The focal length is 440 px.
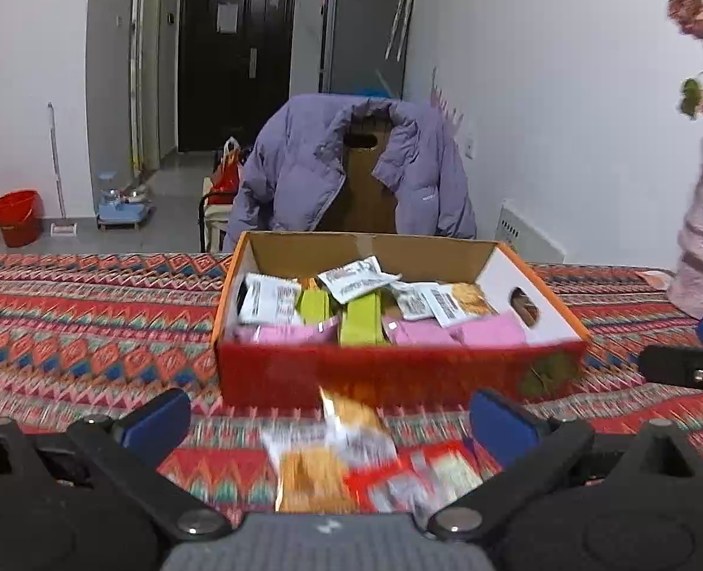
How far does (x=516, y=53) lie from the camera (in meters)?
1.354

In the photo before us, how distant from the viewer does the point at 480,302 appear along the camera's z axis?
0.496 m

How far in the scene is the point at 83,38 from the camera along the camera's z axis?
1.895 meters

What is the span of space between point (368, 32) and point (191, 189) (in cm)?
179.4

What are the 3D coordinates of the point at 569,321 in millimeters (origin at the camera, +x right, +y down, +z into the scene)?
(212, 35, 393)

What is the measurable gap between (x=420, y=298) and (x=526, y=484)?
434mm

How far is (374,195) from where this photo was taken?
3.956ft

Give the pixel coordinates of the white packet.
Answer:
(269, 297)

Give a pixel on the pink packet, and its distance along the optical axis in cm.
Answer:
(490, 329), 41.1 cm

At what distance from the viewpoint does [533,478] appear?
0.232 ft

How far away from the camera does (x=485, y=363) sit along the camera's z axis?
0.350 meters

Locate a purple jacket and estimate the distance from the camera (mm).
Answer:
(308, 160), 1127 mm

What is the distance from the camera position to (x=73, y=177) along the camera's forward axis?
2283 mm

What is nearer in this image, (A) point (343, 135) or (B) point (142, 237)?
(A) point (343, 135)

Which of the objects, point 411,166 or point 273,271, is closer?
point 273,271

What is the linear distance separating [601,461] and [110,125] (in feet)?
10.484

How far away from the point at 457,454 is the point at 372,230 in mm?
977

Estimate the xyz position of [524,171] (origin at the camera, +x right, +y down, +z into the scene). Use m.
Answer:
(0.590, -0.385, 1.390)

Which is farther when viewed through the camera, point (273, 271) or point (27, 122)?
point (27, 122)

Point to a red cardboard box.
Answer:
(394,368)

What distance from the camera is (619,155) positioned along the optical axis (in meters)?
0.916
